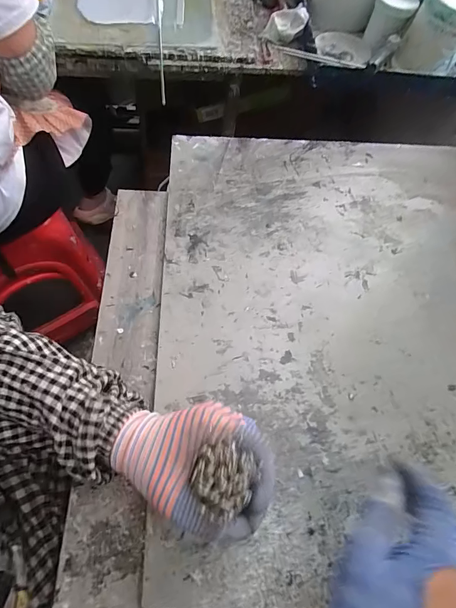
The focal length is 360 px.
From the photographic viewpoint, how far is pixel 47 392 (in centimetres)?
30.1

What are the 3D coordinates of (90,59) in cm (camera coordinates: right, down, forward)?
(-26.2, -46.5, 62.2)

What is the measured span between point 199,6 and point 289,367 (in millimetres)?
804

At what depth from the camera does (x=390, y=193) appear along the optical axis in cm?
54.7

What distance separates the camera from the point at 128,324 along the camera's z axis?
447 mm

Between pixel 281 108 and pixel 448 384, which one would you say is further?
pixel 281 108

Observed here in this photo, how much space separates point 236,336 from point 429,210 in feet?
1.162

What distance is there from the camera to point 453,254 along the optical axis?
0.516m

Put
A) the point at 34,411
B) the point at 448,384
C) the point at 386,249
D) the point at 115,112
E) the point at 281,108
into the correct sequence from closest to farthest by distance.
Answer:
the point at 34,411 → the point at 448,384 → the point at 386,249 → the point at 281,108 → the point at 115,112

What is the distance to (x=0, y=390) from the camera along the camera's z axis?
0.306 meters

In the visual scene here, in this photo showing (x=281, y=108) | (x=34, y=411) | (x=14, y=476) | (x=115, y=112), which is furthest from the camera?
(x=115, y=112)

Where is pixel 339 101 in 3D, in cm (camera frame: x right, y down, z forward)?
(28.7, -53.1, 91.4)

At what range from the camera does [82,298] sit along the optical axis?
3.077ft

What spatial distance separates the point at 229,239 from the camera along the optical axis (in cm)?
49.5

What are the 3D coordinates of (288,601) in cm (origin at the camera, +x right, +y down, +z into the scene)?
(5.3, 26.7, 35.4)

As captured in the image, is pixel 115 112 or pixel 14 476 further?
pixel 115 112

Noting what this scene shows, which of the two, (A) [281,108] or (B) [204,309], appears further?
(A) [281,108]

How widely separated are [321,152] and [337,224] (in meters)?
0.138

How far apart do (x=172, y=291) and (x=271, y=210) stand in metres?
0.194

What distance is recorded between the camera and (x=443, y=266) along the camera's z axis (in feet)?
1.666

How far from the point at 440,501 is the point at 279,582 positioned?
0.173 m

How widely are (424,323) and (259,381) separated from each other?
0.224 m

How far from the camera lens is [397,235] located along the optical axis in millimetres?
521
